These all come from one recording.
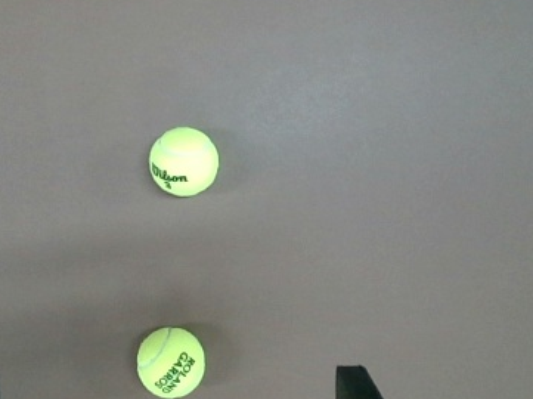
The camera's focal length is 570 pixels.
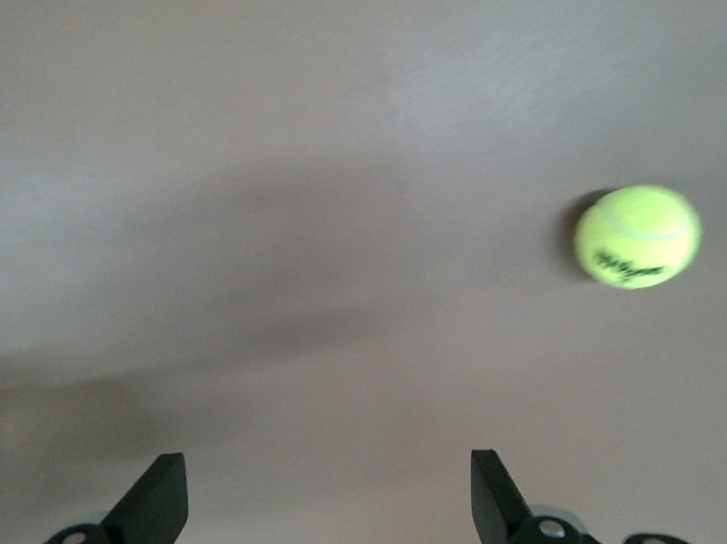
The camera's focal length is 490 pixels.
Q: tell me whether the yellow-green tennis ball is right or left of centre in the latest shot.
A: Right
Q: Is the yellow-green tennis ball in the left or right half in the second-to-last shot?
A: Left
